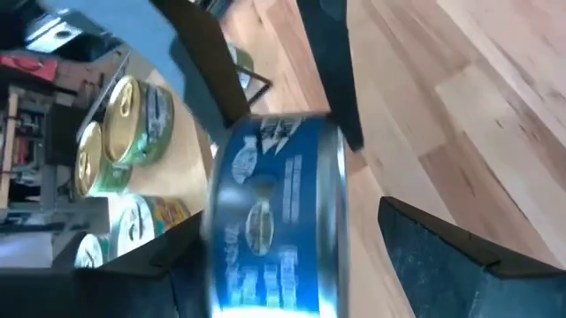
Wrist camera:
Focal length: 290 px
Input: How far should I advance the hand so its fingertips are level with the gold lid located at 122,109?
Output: about 17.1 cm
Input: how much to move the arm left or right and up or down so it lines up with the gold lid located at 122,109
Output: left: 16.4 cm; up: 1.0 cm
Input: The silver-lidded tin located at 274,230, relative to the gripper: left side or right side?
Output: left
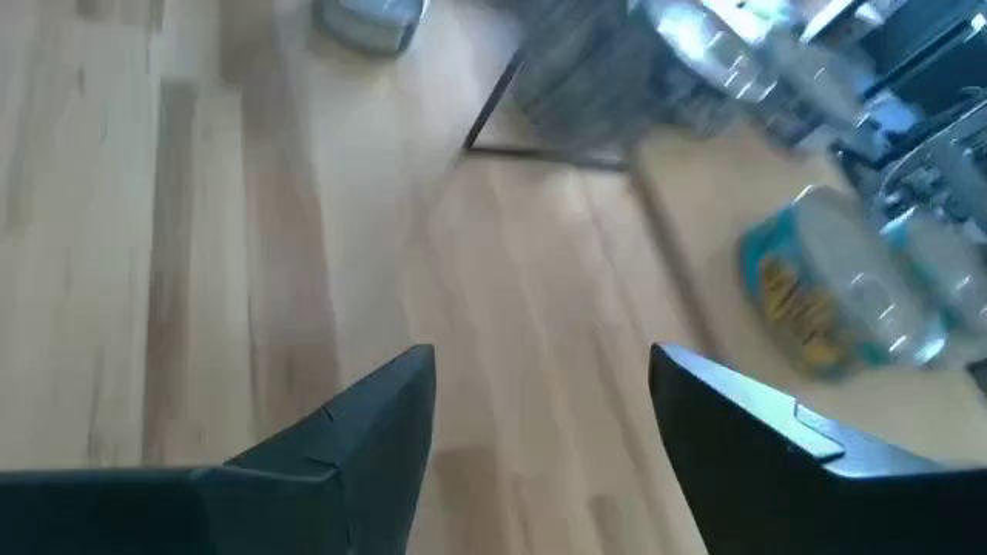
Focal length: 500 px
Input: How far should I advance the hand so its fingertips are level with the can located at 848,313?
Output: about 8.2 cm
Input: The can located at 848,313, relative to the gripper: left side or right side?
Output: right
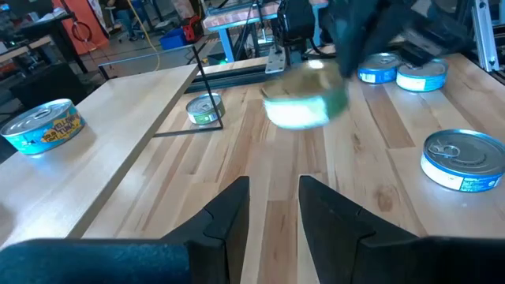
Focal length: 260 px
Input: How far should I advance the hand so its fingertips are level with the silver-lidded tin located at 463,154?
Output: about 19.5 cm
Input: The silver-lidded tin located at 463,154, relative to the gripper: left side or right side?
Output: right
